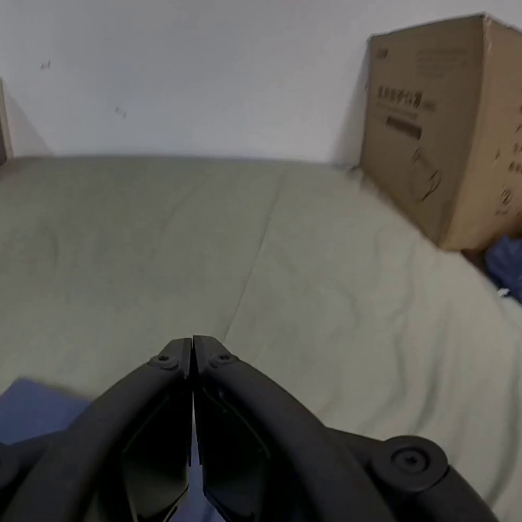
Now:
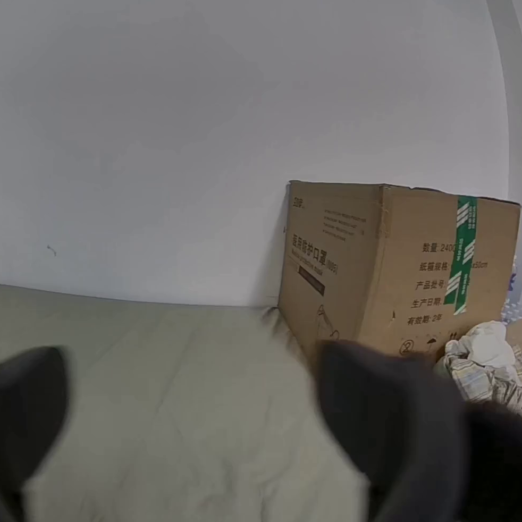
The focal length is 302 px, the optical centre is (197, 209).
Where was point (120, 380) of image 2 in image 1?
[214, 218]
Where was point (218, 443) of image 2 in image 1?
[333, 276]
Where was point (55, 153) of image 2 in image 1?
[118, 12]
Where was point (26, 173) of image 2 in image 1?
[87, 37]
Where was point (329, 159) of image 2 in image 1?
[409, 18]
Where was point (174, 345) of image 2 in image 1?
[263, 190]
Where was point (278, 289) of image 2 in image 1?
[361, 148]
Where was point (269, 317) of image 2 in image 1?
[354, 174]
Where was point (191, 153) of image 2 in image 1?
[267, 2]
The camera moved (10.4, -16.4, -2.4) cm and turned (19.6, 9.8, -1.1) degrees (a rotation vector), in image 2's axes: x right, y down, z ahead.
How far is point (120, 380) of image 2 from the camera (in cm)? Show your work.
Same point in image 1: (214, 218)
Lens distortion: too large to triangulate
Depth by eye ≈ 61.9 cm
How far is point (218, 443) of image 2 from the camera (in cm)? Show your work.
Same point in image 1: (333, 276)
Lens distortion: too large to triangulate
Depth by eye ≈ 44.7 cm
